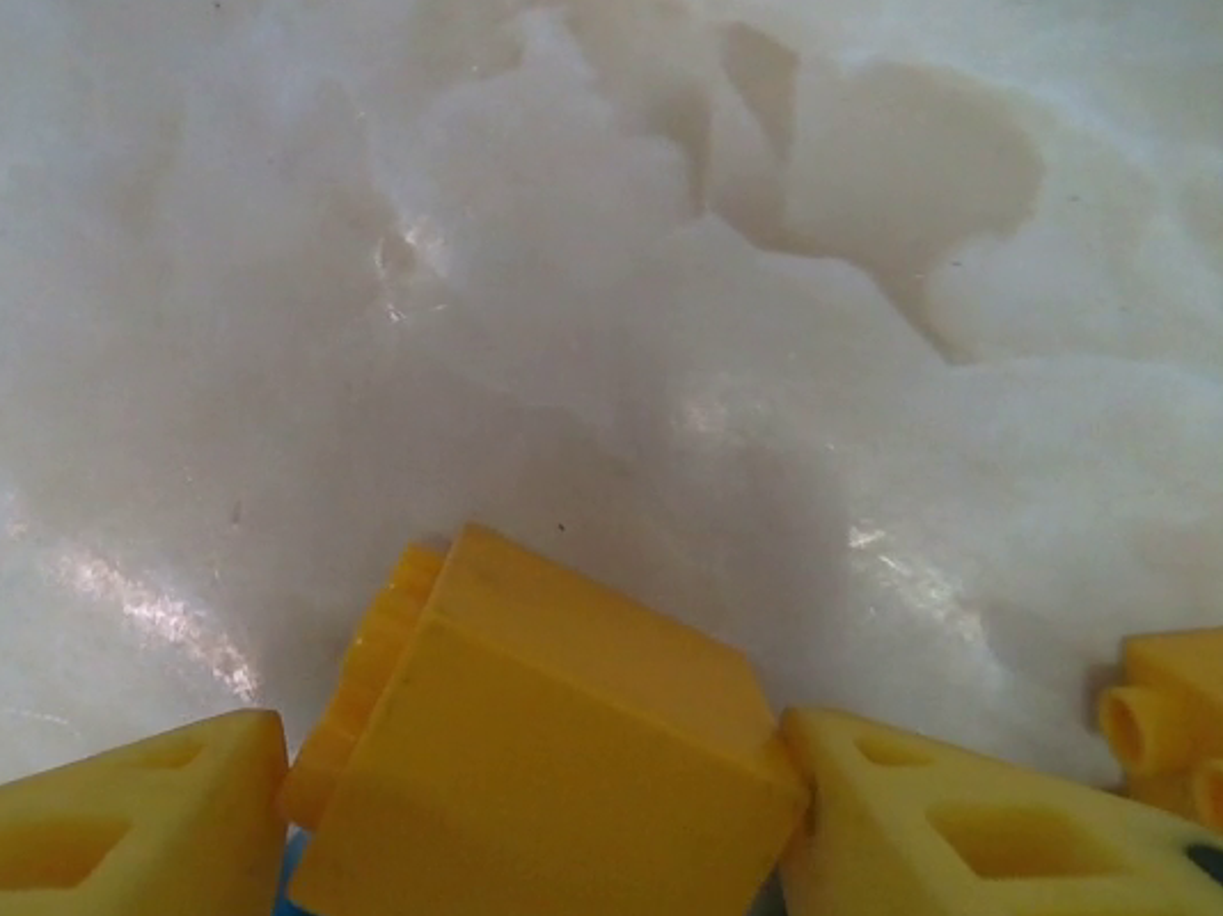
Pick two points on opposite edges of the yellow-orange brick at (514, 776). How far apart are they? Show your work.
True size ≈ 3.8 cm
Opposite edges: (377, 709), (755, 894)
Size in the image = √((755 - 377)² + (894 - 709)²) = 421 px
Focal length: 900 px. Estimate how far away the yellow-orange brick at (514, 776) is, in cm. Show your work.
Distance = focal length · true size / size in the image = 900 · 3.8 / 421 = 8.1 cm
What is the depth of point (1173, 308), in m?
0.10
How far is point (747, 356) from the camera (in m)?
0.10
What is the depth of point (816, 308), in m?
0.10
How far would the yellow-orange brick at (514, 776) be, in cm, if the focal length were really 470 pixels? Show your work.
Distance = focal length · true size / size in the image = 470 · 3.8 / 421 = 4.2 cm
